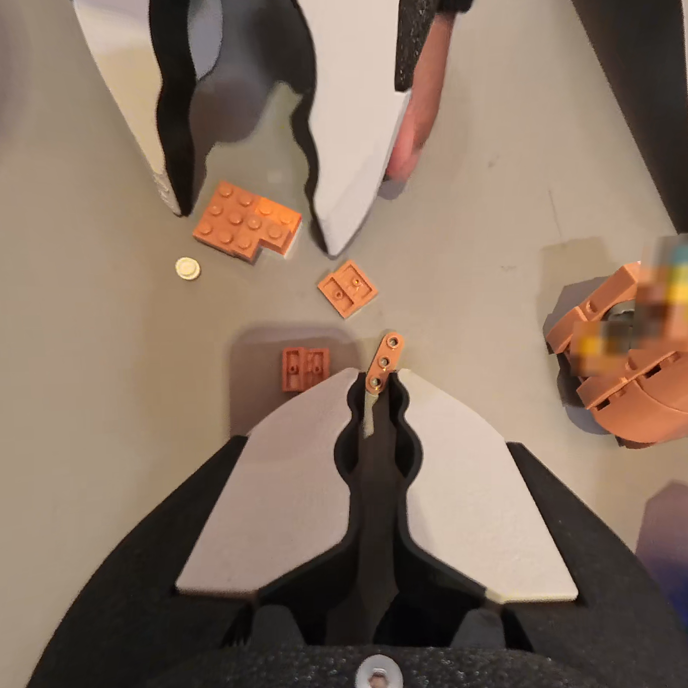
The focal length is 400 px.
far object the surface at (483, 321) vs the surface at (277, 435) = surface at (483, 321)
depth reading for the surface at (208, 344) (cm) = 15.4
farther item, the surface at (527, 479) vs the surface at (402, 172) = surface at (402, 172)
